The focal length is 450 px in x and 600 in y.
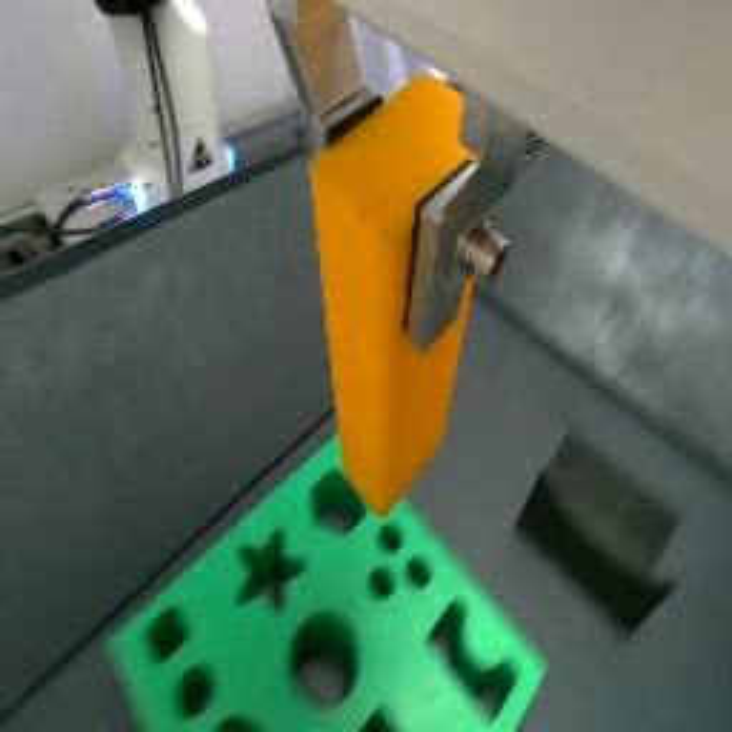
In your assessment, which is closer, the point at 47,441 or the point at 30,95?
the point at 47,441

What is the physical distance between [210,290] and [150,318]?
0.196 feet

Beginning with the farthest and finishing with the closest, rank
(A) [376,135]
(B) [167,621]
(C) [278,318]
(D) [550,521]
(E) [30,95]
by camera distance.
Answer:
(E) [30,95] → (C) [278,318] → (D) [550,521] → (B) [167,621] → (A) [376,135]

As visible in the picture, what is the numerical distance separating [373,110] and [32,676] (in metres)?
0.404

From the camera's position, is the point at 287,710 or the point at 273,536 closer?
the point at 287,710

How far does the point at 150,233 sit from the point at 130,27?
205 mm

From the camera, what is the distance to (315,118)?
12.4 cm

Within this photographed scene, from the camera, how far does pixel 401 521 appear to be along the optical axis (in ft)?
1.288

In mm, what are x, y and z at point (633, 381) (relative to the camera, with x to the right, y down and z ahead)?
(348, 12, 561)

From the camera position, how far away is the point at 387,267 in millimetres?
114

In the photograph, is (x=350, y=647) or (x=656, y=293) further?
(x=656, y=293)

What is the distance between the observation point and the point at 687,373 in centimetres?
53.8

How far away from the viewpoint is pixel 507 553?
0.440 m

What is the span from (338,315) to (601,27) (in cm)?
10.2

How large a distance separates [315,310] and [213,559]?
9.09 inches

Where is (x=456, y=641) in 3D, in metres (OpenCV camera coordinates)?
(0.081, 0.168, 0.366)

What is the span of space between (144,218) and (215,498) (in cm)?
21.2

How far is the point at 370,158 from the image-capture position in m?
0.122

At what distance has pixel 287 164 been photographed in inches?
19.49

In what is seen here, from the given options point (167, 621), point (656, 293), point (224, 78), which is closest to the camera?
point (167, 621)

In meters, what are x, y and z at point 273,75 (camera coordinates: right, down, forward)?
(-0.194, -0.506, 1.025)

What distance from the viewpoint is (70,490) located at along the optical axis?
1.179ft

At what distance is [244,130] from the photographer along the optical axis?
93.8cm
